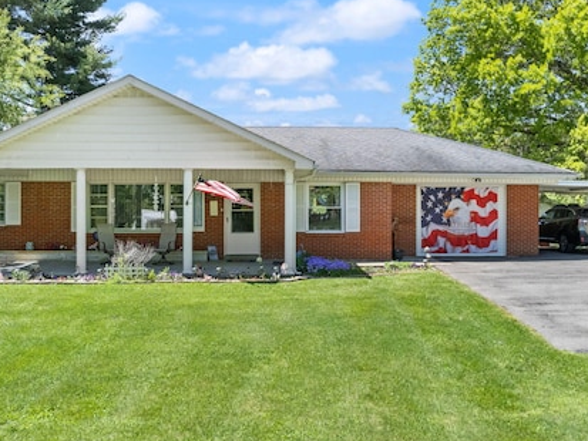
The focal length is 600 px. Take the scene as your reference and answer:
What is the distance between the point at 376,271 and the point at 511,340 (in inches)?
254

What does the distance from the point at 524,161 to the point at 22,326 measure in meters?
15.2

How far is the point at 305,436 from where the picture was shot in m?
5.41

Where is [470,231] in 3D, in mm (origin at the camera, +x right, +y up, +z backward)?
(5381, -325, -18122)

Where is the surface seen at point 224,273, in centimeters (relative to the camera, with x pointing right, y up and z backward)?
(-164, -125, -1414)

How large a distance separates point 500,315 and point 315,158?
8.72 metres

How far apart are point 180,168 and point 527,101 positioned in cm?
1655

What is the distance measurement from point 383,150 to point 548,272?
6.58 meters

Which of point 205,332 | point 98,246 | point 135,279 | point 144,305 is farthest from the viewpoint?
point 98,246

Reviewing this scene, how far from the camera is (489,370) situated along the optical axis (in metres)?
7.16

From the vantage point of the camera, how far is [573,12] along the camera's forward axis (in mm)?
21995

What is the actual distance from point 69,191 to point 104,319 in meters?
8.89

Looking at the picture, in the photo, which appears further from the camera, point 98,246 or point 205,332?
point 98,246

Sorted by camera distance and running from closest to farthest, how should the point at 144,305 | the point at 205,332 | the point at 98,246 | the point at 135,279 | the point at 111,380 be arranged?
the point at 111,380 → the point at 205,332 → the point at 144,305 → the point at 135,279 → the point at 98,246

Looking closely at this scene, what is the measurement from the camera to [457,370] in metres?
7.18

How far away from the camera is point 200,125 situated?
45.1ft

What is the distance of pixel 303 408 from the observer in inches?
237

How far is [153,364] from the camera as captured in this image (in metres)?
7.31

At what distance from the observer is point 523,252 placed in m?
18.3

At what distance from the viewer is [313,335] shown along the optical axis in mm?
8620

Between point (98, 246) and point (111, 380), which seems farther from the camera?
point (98, 246)

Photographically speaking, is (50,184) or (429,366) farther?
(50,184)

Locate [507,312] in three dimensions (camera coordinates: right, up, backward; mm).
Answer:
(3528, -1516, -9825)
